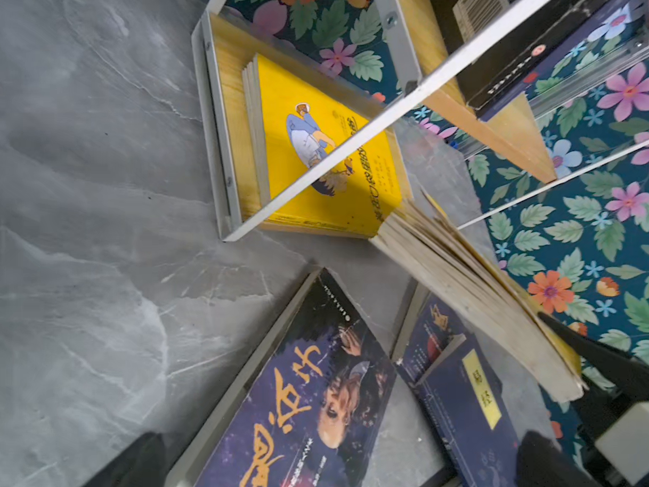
> Knock the yellow label near <483, 390> into the yellow book near <301, 121>: which way does the yellow book near <301, 121> go on camera, left or right?
1: right 2: left
2
> Which way would a fan aimed from the yellow label near <483, 390> at the yellow book near <301, 121> push the air, right or left as seen by the camera?
1: left 2: right
1
> If the items were numbered upward starting from the bottom of the picture, which of the yellow book near <301, 121> or the yellow label near <483, 390> gets the smaller number?
1: the yellow book 2: the yellow label
2
